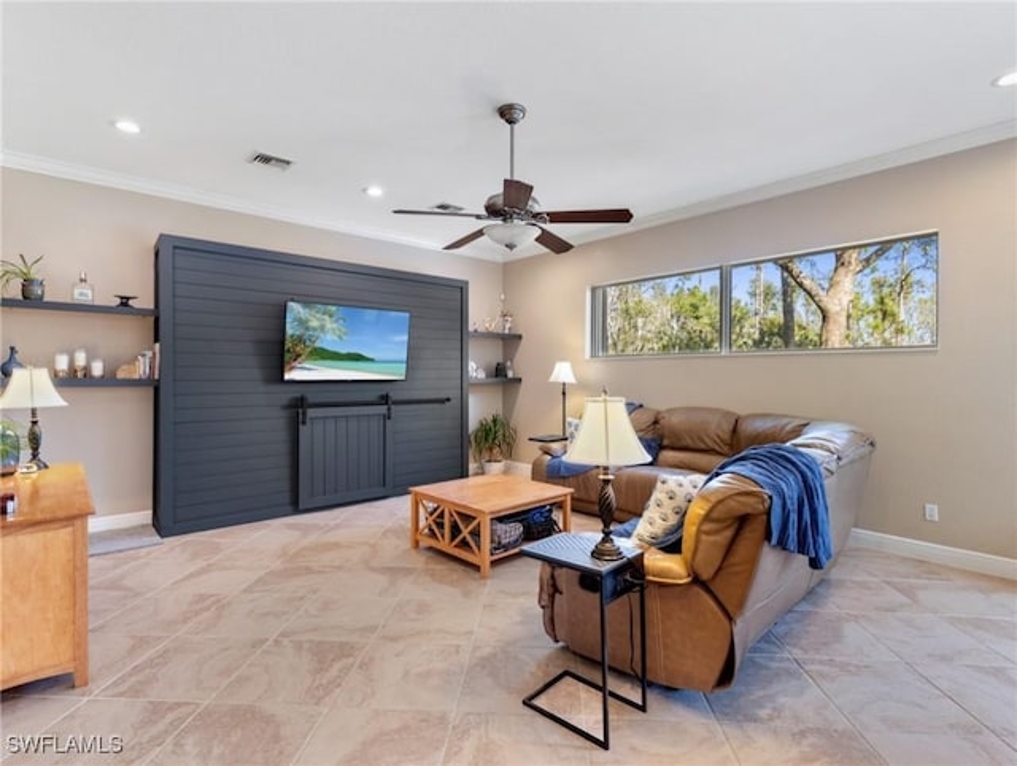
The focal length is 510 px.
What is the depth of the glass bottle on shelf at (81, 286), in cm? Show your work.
Endpoints: (82, 271), (82, 303)
True span ≈ 24.9 cm
Apparent span = 303 − 271 = 32 px
Depth = focal length × true span / apparent span = 510 × 24.9 / 32 = 396.8 cm
